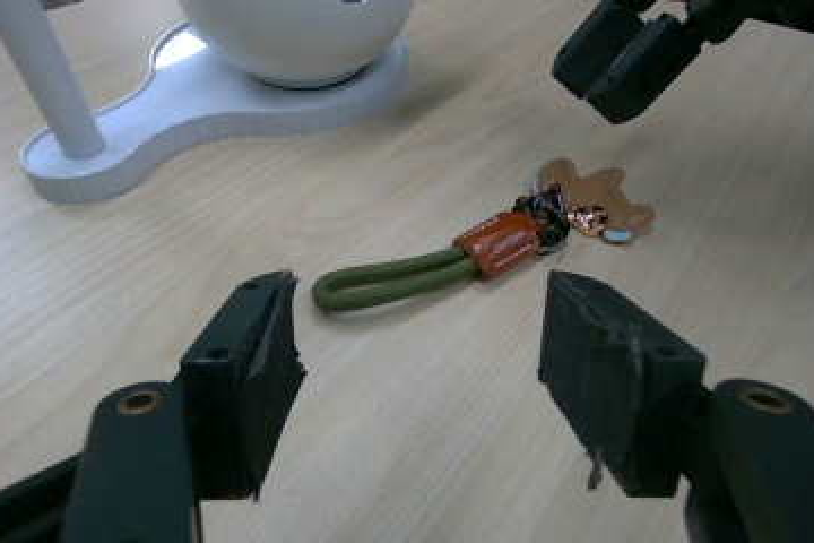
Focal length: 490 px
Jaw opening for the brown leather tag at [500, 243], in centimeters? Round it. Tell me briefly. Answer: About 2 centimetres across.
